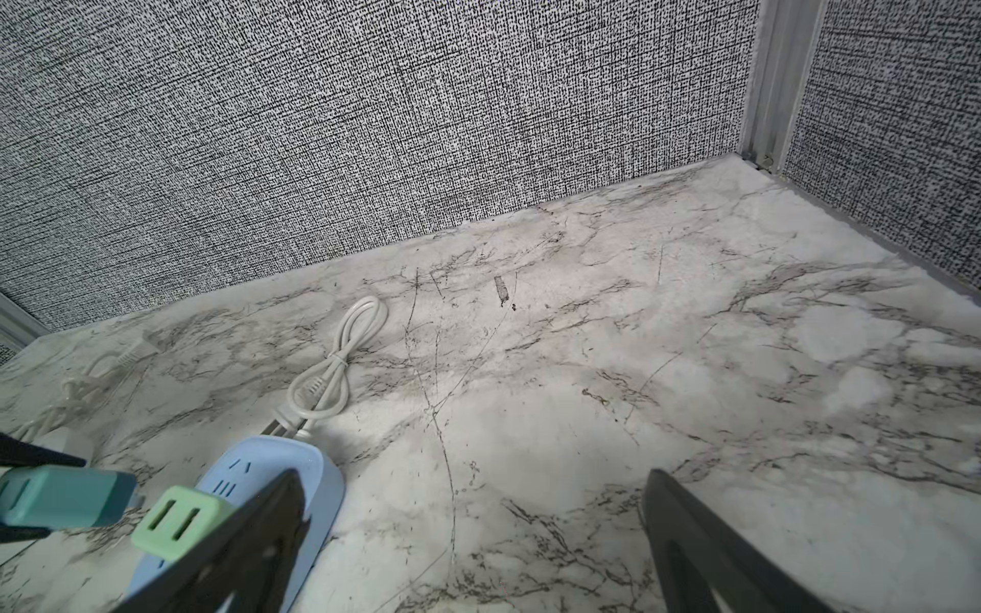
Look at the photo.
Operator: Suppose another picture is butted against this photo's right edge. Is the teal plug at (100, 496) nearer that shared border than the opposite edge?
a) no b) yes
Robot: a)
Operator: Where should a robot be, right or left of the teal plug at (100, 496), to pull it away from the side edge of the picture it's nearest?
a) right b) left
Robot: a)
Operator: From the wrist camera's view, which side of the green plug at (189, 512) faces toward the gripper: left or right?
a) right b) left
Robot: a)
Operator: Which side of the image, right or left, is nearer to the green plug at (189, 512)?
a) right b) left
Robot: b)
